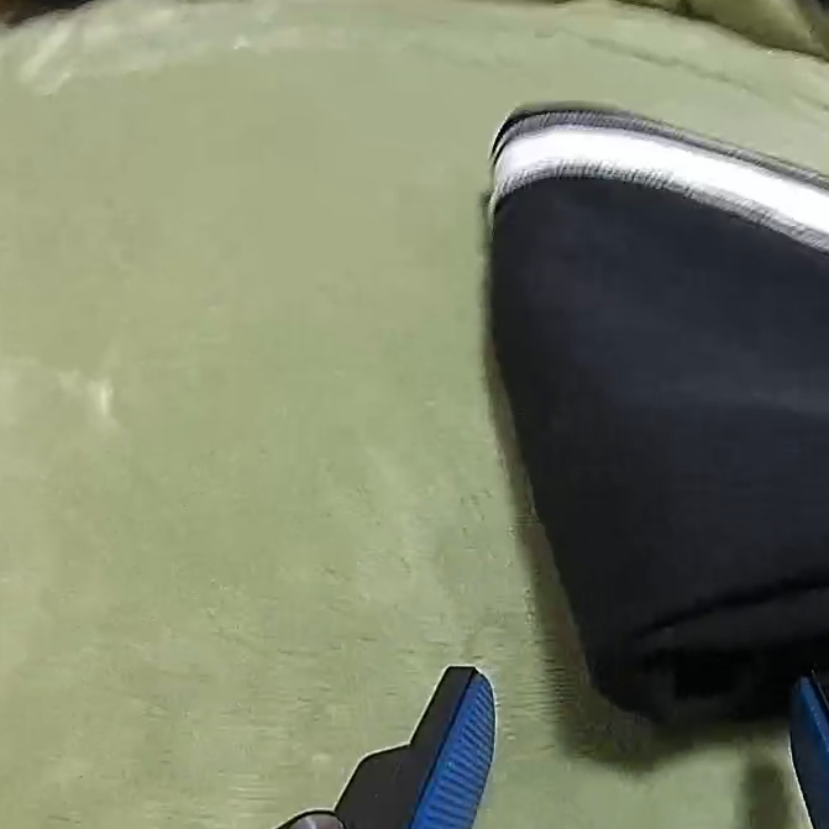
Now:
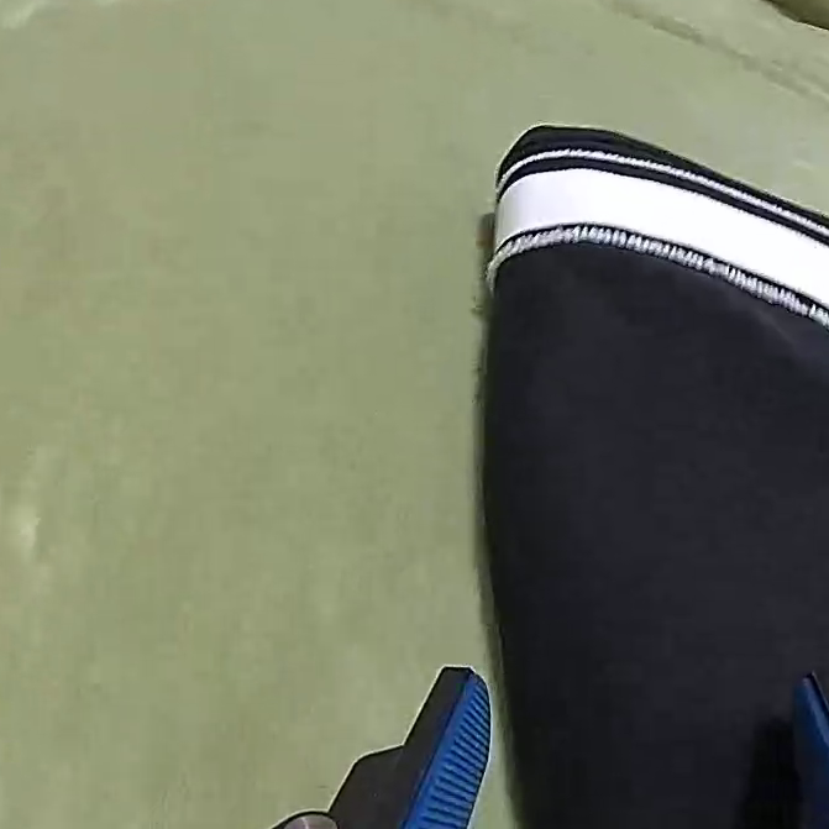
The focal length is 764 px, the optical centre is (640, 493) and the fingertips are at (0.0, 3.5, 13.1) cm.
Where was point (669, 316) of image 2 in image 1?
[639, 233]
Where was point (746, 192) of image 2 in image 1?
[711, 140]
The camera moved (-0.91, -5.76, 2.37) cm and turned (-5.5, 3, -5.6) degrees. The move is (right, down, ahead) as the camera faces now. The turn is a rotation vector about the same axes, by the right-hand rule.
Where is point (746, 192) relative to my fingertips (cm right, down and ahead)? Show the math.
In image 1: (711, 140)
Lens distortion: too large to triangulate
Depth ≈ 24.0 cm
Right of the camera ≈ 3.6 cm
Down from the camera ≈ -10.1 cm
Offset = (right, down, depth) − fingertips = (3.6, -10.1, 24.0) − (0.0, 3.5, 13.1) = (3.6, -13.6, 10.9) cm
Is that point where the fingertips would close? no
